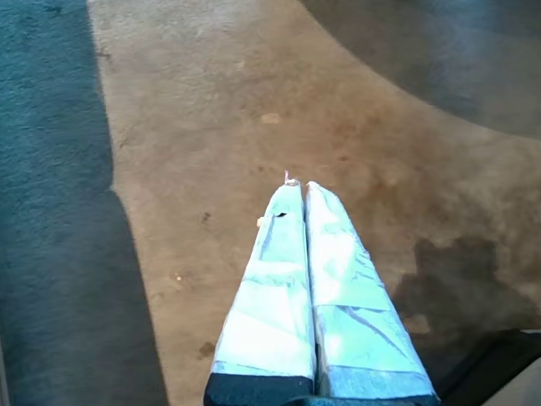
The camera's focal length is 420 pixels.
Q: distance from camera to pixel (219,230)?
A: 61.4 cm
Q: Report the depth value at pixel (218,113).
A: 63.4 cm
Q: Along the viewing direction, how far away is pixel (23,201)?
A: 62.3 cm
